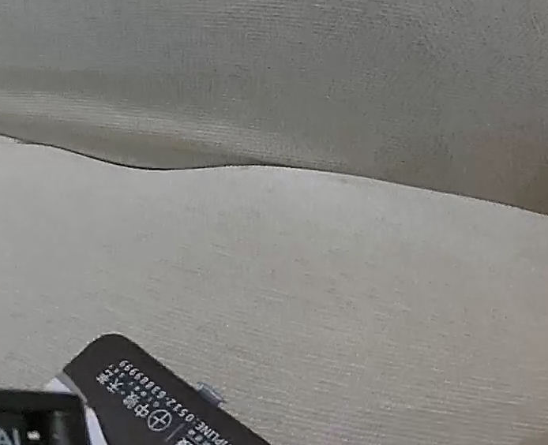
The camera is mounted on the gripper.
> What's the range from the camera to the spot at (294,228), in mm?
259 mm.
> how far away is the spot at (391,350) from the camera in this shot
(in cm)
21.4 cm.
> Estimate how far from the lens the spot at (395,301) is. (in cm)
22.8 cm.
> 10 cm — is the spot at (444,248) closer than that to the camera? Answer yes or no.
No.
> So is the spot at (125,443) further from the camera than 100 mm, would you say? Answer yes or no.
Yes.
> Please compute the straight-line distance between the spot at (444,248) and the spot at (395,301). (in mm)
34 mm.
